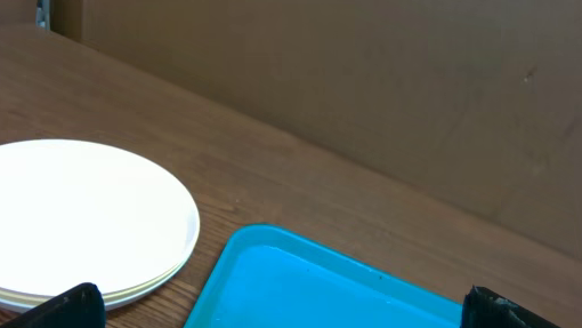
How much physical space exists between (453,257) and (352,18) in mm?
355

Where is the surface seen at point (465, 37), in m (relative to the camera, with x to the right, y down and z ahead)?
(0.237, -0.173, 0.511)

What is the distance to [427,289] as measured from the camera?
406 millimetres

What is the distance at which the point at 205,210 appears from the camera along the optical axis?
379 millimetres

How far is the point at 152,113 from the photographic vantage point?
0.506m

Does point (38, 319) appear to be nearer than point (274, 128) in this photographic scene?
Yes

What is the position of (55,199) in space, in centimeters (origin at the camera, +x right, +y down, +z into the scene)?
(-19.7, 3.0, 30.3)

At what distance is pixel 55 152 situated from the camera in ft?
1.112

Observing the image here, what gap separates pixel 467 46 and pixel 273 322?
447mm

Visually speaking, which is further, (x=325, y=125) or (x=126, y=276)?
(x=325, y=125)

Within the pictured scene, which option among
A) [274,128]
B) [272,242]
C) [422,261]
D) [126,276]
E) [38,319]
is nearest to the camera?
[38,319]

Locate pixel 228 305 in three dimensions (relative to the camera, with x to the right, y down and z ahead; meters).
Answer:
(-0.049, 0.111, 0.287)

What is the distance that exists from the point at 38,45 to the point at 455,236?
0.683 meters

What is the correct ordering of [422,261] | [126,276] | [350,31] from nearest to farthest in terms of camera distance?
1. [126,276]
2. [422,261]
3. [350,31]

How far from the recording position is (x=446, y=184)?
616mm

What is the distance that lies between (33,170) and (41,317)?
30.4cm

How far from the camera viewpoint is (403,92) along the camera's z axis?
56.2cm

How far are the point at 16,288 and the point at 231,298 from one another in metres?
0.144

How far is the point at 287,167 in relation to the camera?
0.520 metres

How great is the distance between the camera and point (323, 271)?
1.193 ft

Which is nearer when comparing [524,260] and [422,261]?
[422,261]

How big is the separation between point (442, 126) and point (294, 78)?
0.239 m

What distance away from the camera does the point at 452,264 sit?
0.469 meters
